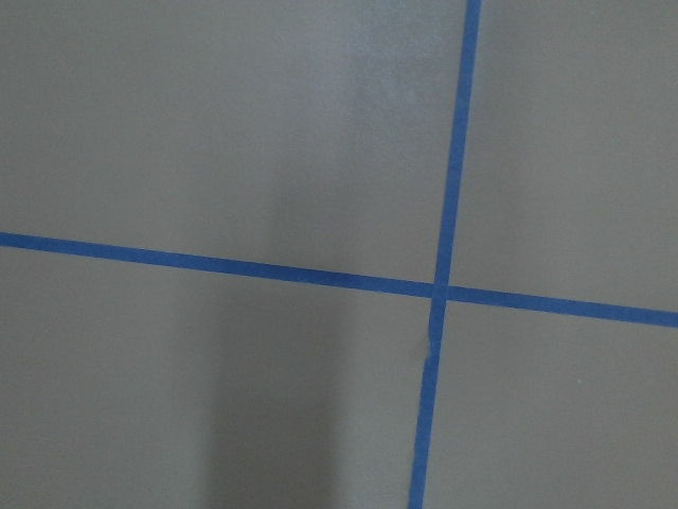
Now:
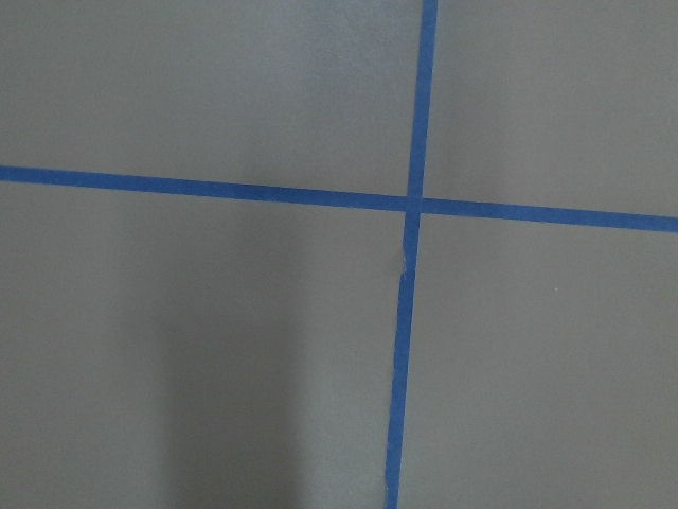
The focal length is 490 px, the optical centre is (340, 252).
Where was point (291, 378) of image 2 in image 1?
[316, 453]
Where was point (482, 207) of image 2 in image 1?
[507, 297]
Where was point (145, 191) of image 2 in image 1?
[188, 268]
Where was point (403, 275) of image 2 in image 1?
[427, 359]
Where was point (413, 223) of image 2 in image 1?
[439, 309]
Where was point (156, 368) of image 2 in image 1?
[188, 436]
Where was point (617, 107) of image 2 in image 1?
[642, 205]
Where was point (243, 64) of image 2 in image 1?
[284, 153]
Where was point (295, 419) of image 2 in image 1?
[317, 494]
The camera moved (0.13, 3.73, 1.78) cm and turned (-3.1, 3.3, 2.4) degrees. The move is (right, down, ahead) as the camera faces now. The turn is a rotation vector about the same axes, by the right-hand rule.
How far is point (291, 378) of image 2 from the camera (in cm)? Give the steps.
Same point in image 1: (316, 453)
Lens distortion: small
Corrected for the turn = (316, 453) rotated by (3.1, -3.3, -2.4) degrees = (296, 425)
Parallax in y = 425 - 378 = 47 px
Pixels from centre = 425 - 252 = 173 px
Depth = (focal length * move down - pixels from centre * move ahead) / parallax = (490 * 3.73 - 173 * 1.78) / 47 = (1827.7 - 307.94) / 47 = 1519.76 / 47 = 32.3 cm
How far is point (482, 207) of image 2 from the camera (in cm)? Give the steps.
Same point in image 1: (507, 297)
Lens distortion: small
Corrected for the turn = (507, 297) rotated by (3.1, -3.3, -2.4) degrees = (477, 264)
Parallax in y = 264 - 207 = 57 px
Pixels from centre = 264 - 252 = 12 px
Depth = (focal length * move down - pixels from centre * move ahead) / parallax = (490 * 3.73 - 12 * 1.78) / 57 = (1827.7 - 21.36) / 57 = 1806.34 / 57 = 31.7 cm
